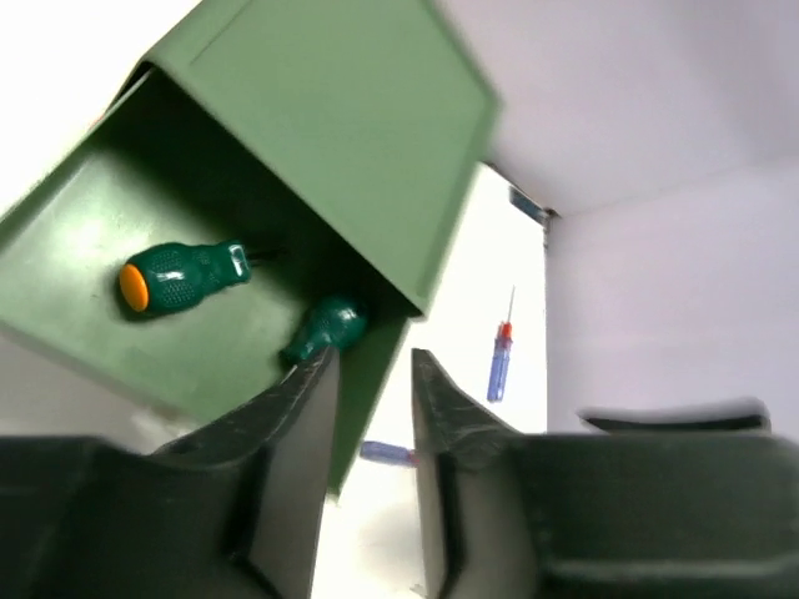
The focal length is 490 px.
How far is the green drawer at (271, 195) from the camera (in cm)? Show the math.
Real size ≈ 18.6 cm
Edge pixels: (106, 115), (436, 276)
Size in the image = √((436 − 106)² + (276 − 115)²) = 367 px
Distance from the camera = focal length × real size ÷ size in the image = 490 × 18.6 ÷ 367 = 24.8 cm
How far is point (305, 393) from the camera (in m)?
0.104
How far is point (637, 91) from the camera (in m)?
0.615
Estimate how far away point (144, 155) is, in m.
0.246
